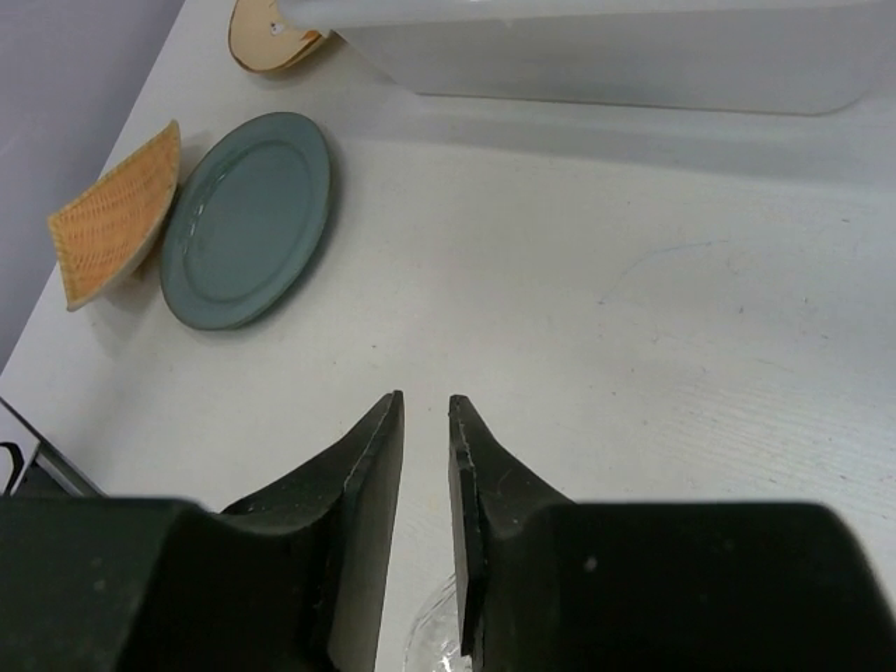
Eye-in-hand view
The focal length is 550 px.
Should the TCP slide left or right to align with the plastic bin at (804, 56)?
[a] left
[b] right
b

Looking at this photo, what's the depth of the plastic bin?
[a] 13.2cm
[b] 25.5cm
b

